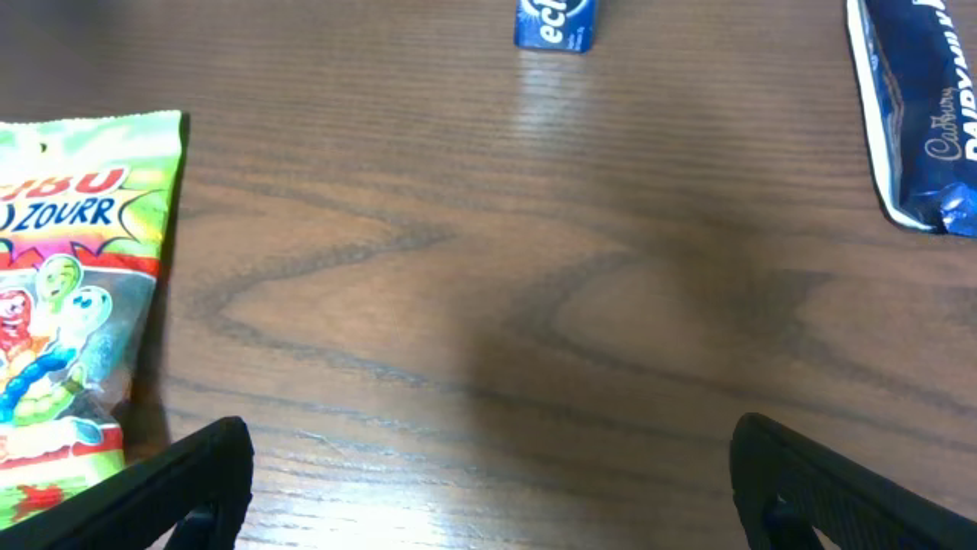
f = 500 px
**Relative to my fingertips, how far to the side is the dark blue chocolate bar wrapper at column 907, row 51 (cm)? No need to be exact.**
18 cm to the right.

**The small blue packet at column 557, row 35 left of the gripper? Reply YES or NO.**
NO.

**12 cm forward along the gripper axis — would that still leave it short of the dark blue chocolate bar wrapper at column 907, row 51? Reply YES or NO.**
YES.

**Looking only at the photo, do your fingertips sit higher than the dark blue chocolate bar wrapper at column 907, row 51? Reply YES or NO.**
NO.

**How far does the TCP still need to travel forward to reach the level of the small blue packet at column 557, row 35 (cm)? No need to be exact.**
19 cm.

